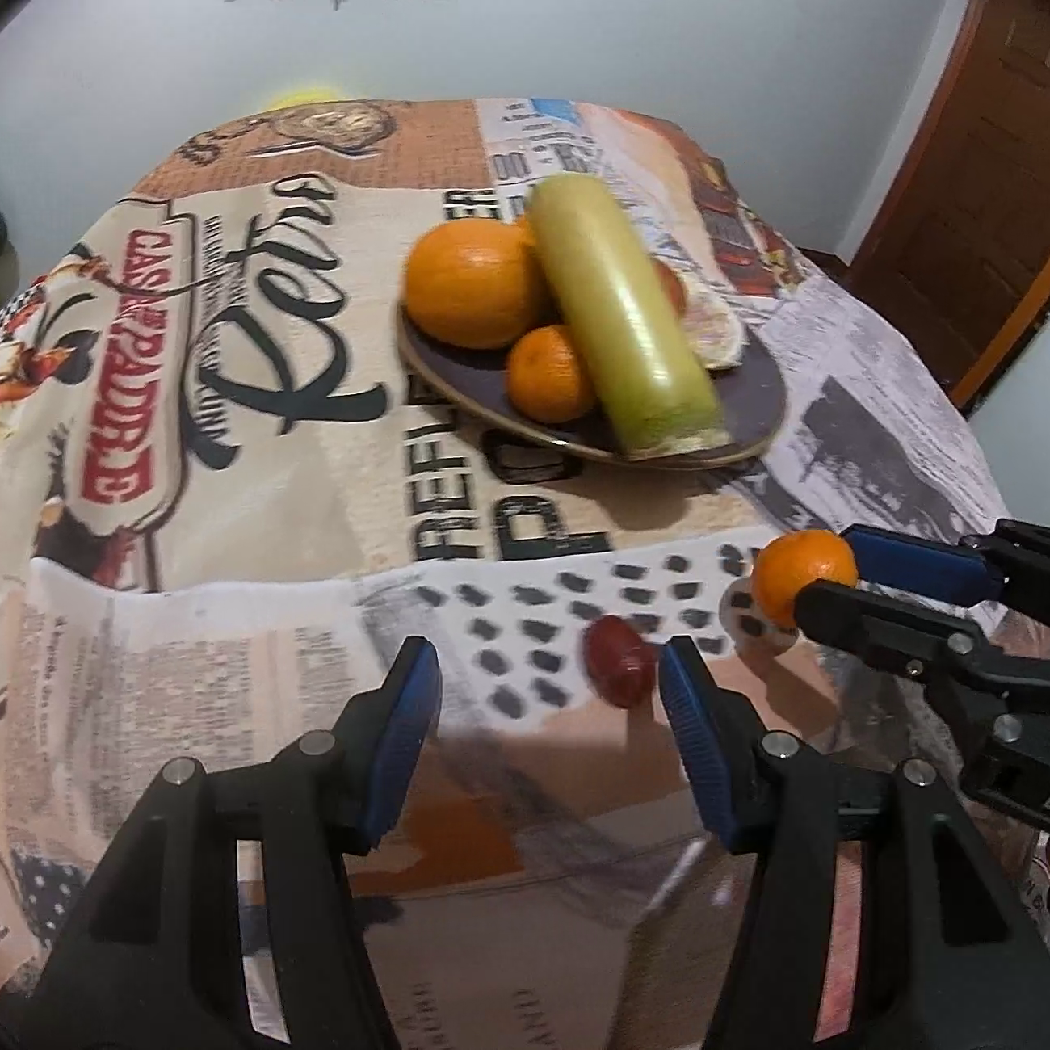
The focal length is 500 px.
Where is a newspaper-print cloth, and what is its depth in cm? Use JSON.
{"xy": [197, 402], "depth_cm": 17.3}
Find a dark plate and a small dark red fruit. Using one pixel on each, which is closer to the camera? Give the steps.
Dark plate: pixel (467, 377), depth ≈ 18.6 cm
Small dark red fruit: pixel (619, 661), depth ≈ 13.7 cm
Compare the depths: 13.7 < 18.6
Closer: small dark red fruit
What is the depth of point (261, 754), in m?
0.114
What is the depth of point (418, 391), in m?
0.200
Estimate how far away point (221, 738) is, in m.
0.113
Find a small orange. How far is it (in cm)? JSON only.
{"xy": [548, 384], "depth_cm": 17.1}
